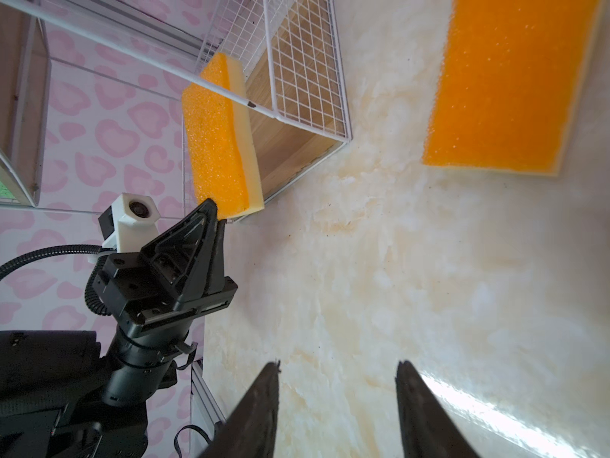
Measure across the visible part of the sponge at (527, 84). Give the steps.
Physical size ≈ 7.0 cm
Edge pixels: (442, 67), (578, 95)
Size in pixels = √((578 - 442)² + (95 - 67)²) = 139 px
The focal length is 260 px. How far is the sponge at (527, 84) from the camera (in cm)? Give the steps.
Depth = focal length · physical size / size in pixels = 260 · 7.0 / 139 = 13.1 cm
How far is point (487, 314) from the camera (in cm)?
15.6
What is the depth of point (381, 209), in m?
0.219
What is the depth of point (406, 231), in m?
0.199
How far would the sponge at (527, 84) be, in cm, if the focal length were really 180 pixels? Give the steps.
Depth = focal length · physical size / size in pixels = 180 · 7.0 / 139 = 9.1 cm
